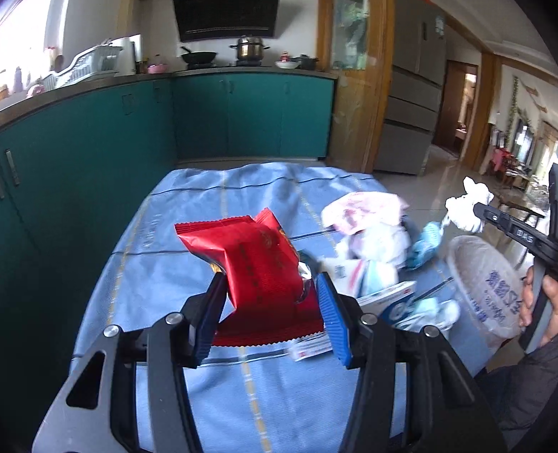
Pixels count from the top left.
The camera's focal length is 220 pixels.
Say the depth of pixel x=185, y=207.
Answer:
~14.4 inches
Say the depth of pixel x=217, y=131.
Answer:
~61.1 inches
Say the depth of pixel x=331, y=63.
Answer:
~57.9 inches
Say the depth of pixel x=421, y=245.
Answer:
~10.9 inches
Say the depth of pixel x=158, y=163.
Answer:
~47.4 inches
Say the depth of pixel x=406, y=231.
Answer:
~14.0 inches
